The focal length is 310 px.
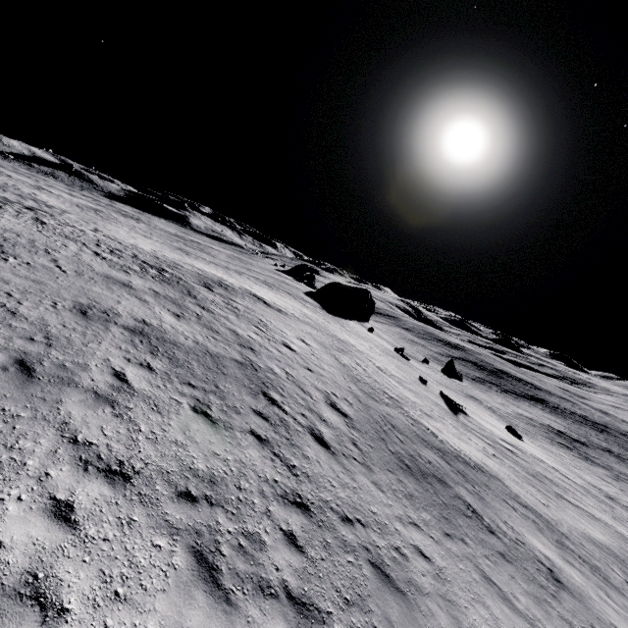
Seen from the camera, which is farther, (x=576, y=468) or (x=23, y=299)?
(x=576, y=468)

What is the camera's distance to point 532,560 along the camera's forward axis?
1090 cm

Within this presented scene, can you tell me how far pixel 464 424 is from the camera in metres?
25.8

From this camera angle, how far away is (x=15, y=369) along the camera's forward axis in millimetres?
6797

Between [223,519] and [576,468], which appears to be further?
[576,468]

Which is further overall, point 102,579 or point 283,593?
point 283,593

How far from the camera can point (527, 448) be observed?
108 ft

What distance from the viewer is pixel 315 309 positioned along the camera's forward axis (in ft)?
141

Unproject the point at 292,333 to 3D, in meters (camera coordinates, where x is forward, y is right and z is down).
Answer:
(21.78, -1.46, 1.33)

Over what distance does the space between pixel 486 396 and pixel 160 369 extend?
65.2m

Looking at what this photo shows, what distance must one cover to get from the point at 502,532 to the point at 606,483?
42.8 m

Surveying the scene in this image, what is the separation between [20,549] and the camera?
4.05m

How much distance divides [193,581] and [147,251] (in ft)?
90.2

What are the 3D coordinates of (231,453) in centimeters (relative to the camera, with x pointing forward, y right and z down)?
(788, -208, 351)

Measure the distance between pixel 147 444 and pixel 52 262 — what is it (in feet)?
39.1

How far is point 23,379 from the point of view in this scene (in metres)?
6.64

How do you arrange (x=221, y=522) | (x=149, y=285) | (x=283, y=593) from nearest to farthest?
(x=283, y=593)
(x=221, y=522)
(x=149, y=285)

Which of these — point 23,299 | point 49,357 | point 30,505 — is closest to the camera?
point 30,505

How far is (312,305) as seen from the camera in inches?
1797

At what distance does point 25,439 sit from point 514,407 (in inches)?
2912

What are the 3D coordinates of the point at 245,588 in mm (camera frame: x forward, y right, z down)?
(5246, -1139, 4582)

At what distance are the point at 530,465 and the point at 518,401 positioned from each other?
174 feet

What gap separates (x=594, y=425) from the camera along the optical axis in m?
71.3
